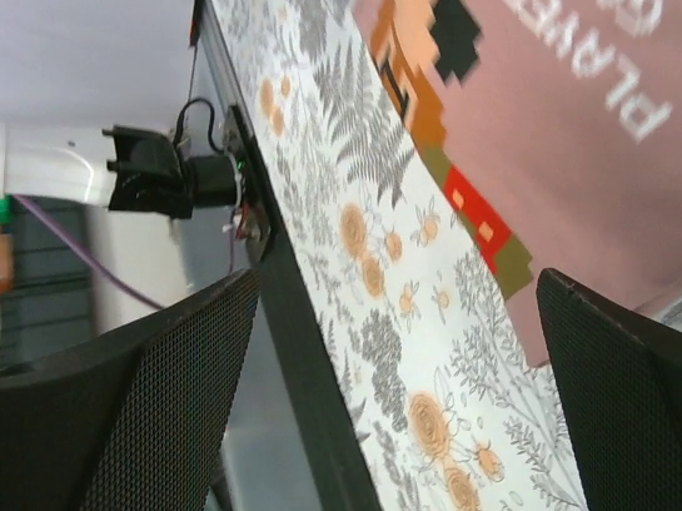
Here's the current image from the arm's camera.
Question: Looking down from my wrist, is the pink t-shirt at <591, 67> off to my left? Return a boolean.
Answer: false

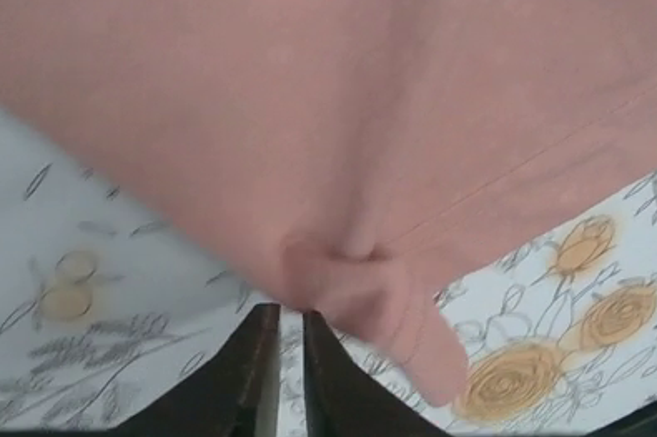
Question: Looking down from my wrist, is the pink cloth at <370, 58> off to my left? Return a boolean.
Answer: false

